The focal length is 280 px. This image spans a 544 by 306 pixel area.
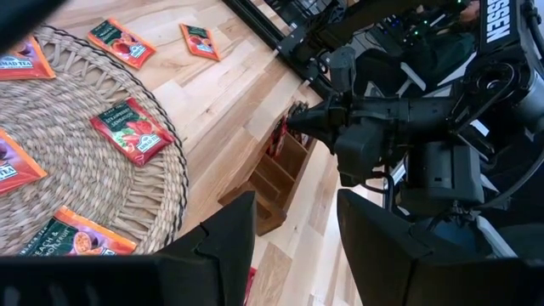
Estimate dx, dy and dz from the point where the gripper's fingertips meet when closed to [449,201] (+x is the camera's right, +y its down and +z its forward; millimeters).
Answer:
(159, 25, 153)

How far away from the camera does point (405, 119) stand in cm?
30.6

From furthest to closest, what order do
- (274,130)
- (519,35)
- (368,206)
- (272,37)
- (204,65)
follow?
1. (272,37)
2. (204,65)
3. (274,130)
4. (519,35)
5. (368,206)

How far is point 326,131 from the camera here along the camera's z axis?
362 millimetres

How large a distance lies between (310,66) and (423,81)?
1294 millimetres

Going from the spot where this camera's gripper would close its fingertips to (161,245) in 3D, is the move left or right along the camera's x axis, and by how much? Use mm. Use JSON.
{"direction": "left", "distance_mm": 129}

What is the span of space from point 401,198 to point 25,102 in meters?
0.401

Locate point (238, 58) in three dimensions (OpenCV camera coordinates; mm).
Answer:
(-73, -203, 573)

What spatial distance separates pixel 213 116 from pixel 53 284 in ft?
1.383

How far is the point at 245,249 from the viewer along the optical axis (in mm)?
84

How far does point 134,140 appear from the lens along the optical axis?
32.3 centimetres

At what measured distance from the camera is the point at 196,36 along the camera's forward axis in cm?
51.1

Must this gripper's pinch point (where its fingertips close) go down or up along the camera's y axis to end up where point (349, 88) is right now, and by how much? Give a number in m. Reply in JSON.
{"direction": "up", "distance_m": 0.094}

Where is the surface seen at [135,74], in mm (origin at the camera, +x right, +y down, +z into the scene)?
(-196, -115, 388)

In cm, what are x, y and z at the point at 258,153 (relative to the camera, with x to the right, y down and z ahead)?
(-2.1, -0.3, 39.5)

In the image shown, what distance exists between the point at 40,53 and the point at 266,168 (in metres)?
0.307

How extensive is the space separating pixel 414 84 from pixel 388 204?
130.8 centimetres

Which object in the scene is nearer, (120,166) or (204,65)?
(120,166)

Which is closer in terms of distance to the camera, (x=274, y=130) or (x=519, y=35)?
(x=519, y=35)

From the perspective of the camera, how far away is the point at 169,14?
50.1 cm

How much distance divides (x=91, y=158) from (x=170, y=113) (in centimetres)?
12.9

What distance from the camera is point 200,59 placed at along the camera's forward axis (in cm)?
49.4

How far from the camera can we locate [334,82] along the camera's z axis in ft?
1.000

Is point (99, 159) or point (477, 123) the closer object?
point (477, 123)

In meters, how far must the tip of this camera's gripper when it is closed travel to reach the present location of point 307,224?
0.361

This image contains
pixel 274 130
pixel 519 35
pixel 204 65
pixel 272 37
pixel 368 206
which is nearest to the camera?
pixel 368 206

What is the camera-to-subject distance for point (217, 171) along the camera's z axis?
1.291 feet
